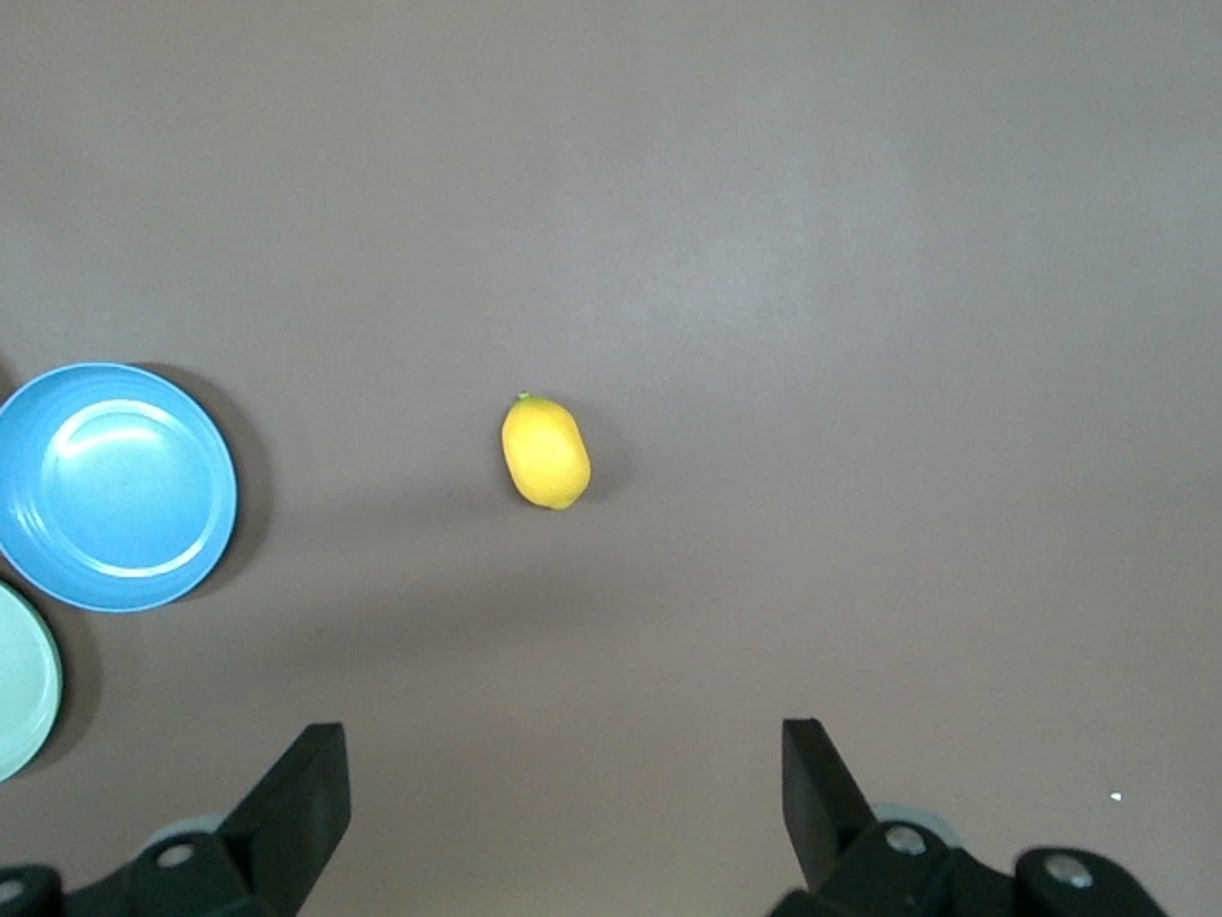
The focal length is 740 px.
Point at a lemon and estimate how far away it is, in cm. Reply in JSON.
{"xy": [547, 453], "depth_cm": 54.0}
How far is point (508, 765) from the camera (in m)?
0.63
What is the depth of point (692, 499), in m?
0.60
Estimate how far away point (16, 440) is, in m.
0.57
